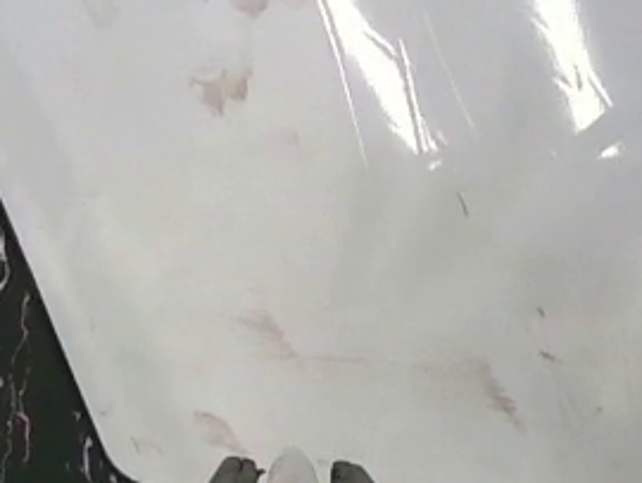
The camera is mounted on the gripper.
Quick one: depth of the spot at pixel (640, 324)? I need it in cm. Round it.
23 cm from the camera.

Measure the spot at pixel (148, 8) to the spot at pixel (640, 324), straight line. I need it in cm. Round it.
The distance is about 16 cm.

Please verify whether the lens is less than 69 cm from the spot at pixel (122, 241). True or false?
True

